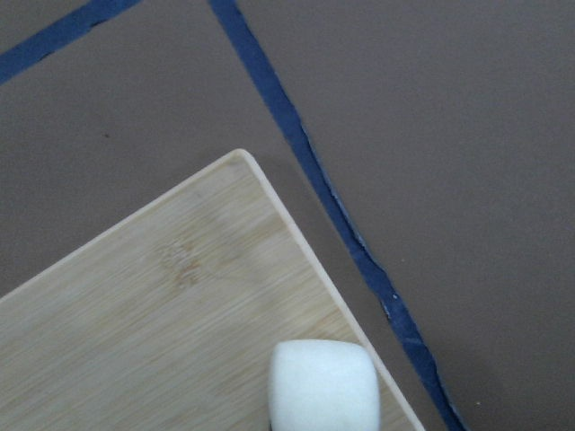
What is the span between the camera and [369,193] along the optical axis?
173mm

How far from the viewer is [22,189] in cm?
16.8

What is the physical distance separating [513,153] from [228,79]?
122 mm

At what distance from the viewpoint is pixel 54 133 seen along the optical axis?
0.17 meters

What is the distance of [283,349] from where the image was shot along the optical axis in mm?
148

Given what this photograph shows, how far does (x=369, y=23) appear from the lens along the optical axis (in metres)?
0.17

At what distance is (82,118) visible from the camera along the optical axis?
167mm

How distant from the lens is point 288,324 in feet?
0.52

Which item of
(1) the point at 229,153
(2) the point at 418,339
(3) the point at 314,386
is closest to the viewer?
(3) the point at 314,386

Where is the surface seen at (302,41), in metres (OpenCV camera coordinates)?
(0.006, -0.071, 0.168)

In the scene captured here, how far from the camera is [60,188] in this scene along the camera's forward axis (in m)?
0.17

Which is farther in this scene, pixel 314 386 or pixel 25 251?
pixel 25 251

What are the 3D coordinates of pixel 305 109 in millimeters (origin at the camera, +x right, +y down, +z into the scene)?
(7, -44, 170)

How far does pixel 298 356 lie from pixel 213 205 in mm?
62

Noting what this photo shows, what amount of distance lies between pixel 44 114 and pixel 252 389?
136 millimetres

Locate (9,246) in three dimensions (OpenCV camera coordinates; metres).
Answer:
(-0.112, 0.012, 0.168)

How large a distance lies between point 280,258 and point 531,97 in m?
0.12

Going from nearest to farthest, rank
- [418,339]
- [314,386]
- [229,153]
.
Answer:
1. [314,386]
2. [229,153]
3. [418,339]

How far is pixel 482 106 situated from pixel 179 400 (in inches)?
6.64

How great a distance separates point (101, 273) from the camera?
0.511 ft

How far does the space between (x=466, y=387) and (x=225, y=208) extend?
0.13 m

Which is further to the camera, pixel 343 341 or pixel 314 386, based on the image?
pixel 343 341
